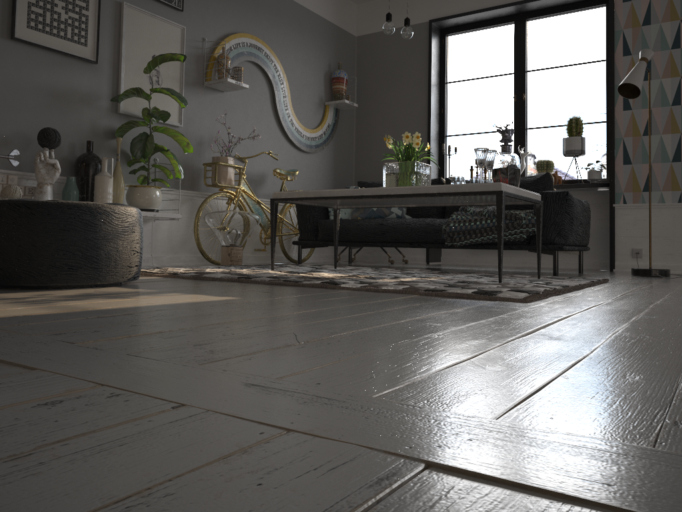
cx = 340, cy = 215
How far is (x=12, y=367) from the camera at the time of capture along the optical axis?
896 mm

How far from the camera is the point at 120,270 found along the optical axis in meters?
2.42

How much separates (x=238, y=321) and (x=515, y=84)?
526 cm

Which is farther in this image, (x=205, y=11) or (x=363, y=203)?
(x=205, y=11)

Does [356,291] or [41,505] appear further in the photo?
[356,291]

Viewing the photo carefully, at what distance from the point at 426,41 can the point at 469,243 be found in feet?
10.1

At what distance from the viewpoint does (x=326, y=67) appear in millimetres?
6384

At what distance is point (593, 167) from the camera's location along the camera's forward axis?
3444cm

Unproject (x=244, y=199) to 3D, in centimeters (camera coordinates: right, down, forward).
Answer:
(-82, -14, 499)

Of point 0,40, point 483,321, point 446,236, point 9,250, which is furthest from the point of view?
point 446,236

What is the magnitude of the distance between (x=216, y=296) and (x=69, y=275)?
24.1 inches

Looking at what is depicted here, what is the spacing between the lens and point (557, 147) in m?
35.6

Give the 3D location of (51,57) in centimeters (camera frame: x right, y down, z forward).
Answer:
(-186, -102, 378)

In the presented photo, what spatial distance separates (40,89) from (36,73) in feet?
0.31

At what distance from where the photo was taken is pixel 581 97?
35.0 meters

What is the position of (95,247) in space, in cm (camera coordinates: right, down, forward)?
(-96, 13, 231)

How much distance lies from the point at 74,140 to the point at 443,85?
13.0ft

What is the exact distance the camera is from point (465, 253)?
6.33 metres

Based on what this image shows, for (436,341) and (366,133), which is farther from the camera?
(366,133)

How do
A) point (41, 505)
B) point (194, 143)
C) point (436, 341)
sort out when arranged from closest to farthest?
point (41, 505) → point (436, 341) → point (194, 143)

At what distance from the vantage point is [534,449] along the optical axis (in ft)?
1.85

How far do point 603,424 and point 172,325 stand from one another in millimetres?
969

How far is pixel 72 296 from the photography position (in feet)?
6.53
